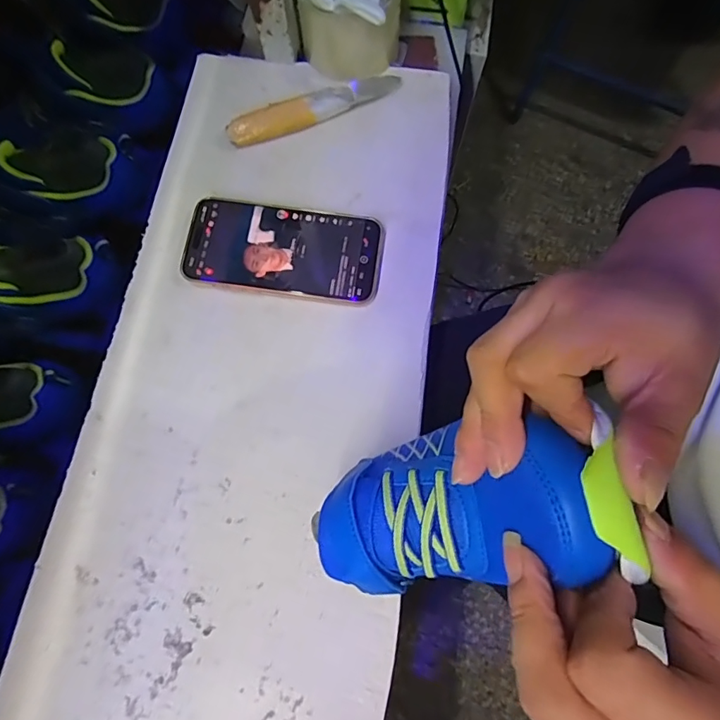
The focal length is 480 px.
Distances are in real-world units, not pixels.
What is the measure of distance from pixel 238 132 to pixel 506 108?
1.330 metres

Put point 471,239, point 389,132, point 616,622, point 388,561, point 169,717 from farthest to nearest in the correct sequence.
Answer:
point 471,239
point 389,132
point 169,717
point 388,561
point 616,622

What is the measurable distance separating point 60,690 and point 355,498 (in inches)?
11.01

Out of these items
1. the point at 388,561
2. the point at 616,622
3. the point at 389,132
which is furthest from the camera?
the point at 389,132

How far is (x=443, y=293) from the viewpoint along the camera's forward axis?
123.6cm

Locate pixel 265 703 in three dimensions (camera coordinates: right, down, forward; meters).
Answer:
(-0.065, 0.234, 0.353)

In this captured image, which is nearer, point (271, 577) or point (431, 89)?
point (271, 577)

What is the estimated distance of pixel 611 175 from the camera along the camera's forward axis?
143.9 cm

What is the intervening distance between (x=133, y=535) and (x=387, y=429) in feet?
0.683

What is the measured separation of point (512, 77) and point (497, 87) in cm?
8.6

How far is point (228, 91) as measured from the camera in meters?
0.446

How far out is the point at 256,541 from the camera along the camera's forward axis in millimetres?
376

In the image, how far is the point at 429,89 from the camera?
17.73 inches

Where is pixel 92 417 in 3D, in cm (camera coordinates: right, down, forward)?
(-21.6, 4.4, 39.3)

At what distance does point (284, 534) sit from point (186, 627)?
0.092 m

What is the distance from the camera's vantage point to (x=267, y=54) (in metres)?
0.446

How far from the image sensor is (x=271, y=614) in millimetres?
364

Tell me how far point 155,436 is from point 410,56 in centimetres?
43.0

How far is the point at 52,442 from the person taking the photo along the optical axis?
0.443 m

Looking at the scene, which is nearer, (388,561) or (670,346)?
(670,346)

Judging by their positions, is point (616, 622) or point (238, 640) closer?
point (616, 622)

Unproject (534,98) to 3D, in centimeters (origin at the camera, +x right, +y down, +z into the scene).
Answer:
(57.5, -86.8, 150.6)

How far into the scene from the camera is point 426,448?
0.883 ft
